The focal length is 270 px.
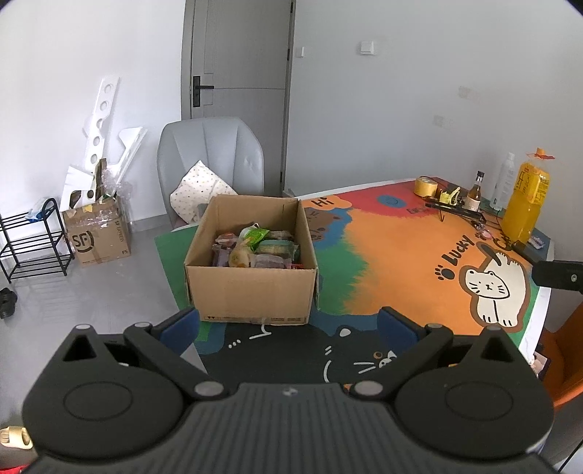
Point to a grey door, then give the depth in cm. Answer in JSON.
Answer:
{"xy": [236, 54], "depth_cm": 163.5}

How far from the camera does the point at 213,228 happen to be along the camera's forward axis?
45.2 centimetres

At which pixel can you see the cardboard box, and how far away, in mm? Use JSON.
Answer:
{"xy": [251, 292], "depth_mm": 313}

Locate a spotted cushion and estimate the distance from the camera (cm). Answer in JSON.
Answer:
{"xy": [198, 190], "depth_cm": 105.1}

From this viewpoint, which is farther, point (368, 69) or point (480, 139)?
point (368, 69)

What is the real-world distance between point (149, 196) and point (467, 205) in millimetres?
1919

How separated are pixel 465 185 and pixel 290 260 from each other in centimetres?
107.4

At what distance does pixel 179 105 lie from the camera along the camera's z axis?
161.8cm

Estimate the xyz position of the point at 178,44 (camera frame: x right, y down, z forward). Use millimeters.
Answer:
(-758, -1305, 1381)

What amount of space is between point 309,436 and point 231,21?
7.163 feet

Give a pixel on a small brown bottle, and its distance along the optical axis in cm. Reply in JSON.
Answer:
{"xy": [476, 193], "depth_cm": 73.3}

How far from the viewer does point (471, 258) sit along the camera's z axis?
52.8 centimetres

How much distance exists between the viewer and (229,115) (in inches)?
73.17

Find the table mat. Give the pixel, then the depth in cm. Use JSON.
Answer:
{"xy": [393, 256], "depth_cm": 51.9}

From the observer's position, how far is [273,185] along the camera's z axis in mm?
2387

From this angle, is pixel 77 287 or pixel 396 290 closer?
pixel 396 290

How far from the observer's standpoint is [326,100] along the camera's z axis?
1689 mm

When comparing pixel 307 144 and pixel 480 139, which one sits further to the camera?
pixel 307 144

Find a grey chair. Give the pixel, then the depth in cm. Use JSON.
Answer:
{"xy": [212, 156], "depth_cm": 112.8}

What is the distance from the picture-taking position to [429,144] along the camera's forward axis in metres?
1.156

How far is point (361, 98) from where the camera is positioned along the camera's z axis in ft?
4.697

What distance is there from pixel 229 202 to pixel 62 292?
1.563m

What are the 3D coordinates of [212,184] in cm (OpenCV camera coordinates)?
(-32.8, -22.1, 109.2)
